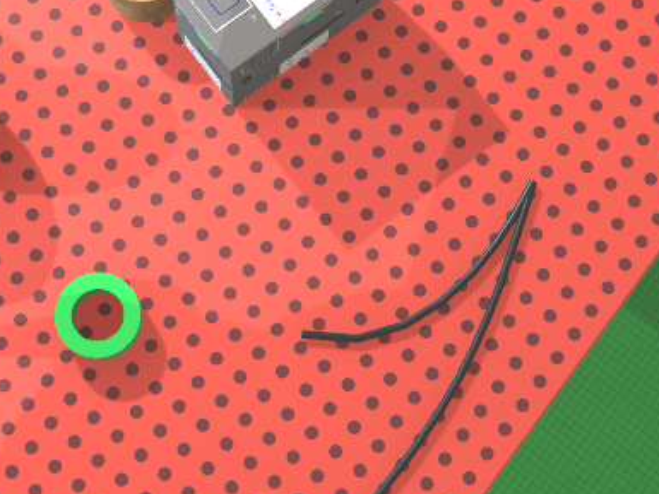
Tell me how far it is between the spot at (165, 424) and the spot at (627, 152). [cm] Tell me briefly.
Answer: Straight line: 33.9 centimetres.
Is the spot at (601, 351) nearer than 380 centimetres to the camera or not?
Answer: yes
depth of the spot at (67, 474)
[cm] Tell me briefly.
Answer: 85.6 centimetres, roughly.
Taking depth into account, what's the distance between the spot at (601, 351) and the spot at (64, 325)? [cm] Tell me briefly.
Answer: Roughly 84.3 centimetres.
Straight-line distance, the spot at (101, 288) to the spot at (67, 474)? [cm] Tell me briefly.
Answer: Estimated: 11.4 centimetres.
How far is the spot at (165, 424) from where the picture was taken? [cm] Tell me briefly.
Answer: About 86.4 centimetres.
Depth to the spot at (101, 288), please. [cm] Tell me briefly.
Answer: Depth: 85.7 centimetres.
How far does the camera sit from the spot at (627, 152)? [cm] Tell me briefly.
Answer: Looks like 90.4 centimetres.
